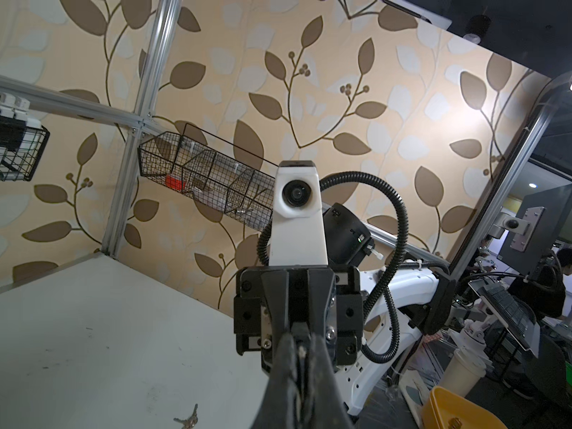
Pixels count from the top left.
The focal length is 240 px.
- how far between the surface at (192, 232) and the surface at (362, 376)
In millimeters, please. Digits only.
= 635
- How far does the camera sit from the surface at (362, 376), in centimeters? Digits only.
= 43.6
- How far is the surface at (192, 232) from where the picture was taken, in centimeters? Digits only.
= 82.4
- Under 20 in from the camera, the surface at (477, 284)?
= No.
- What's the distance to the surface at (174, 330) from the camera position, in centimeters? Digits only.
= 64.8
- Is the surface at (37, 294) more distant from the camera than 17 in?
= Yes.
